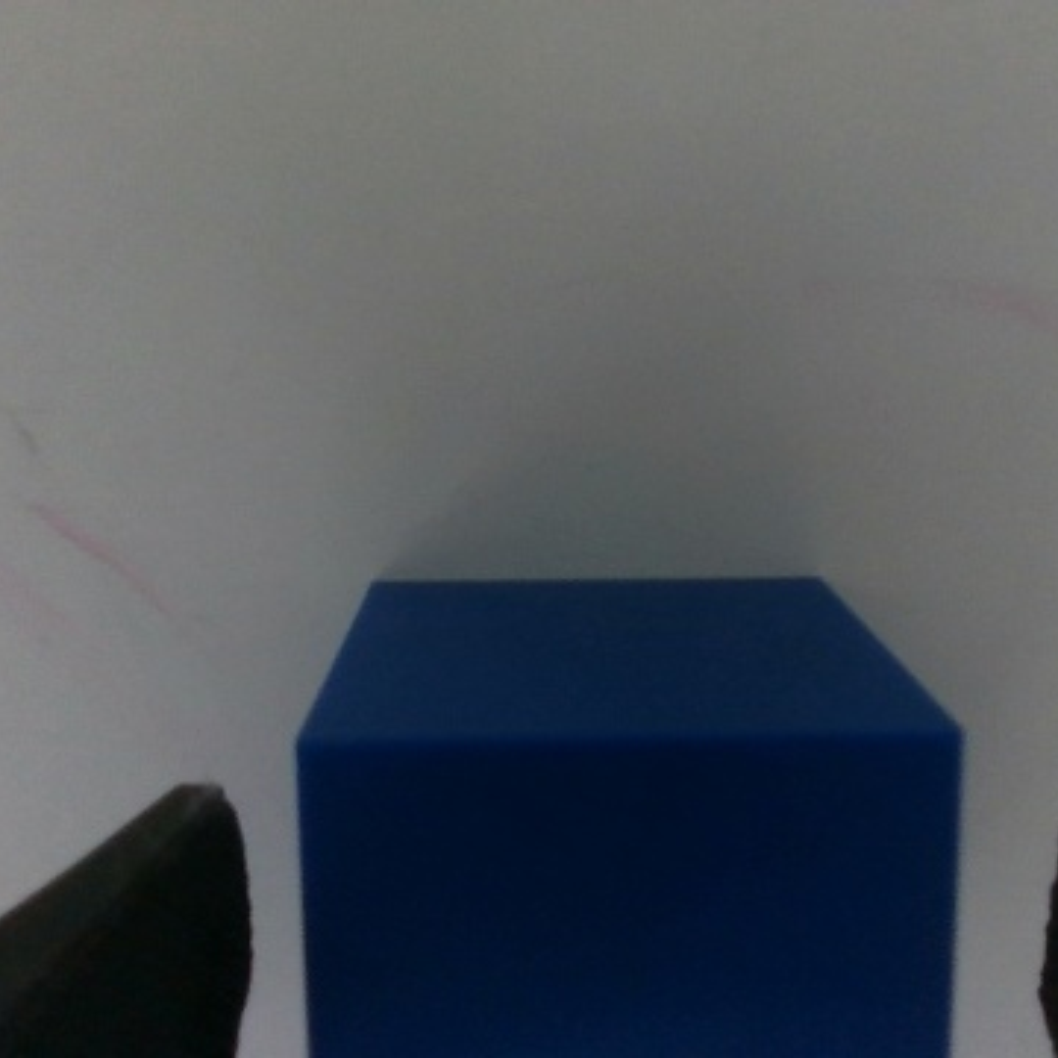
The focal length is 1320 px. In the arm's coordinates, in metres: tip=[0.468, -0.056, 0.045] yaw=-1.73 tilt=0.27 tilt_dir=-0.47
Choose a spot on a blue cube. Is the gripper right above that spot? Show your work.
Blue cube: pixel (627, 809)
Where the gripper would land: (644, 894)
Offset right in the picture ≈ -0.003 m
Offset up in the picture ≈ 0.013 m
Picture right, in the arm's axes = (cos(yaw), sin(yaw)) = (cos(-1.73), sin(-1.73)) = (-0.159, -0.987)
Picture up, in the arm's axes = (-sin(yaw), cos(yaw)) = (0.987, -0.159)
Move = offset right * picture right + offset up * picture up = -0.003 * (-0.159, -0.987) + 0.013 * (0.987, -0.159) = (0.013, 0.001) m
Target = tip + move = (0.468, -0.056) + (0.013, 0.001) = (0.481, -0.055) m
Length of the move = sqrt(0.013^2 + 0.001^2) = 0.013 m
Lined up (within 0.02 m)? 0.013 < 0.02, so yes
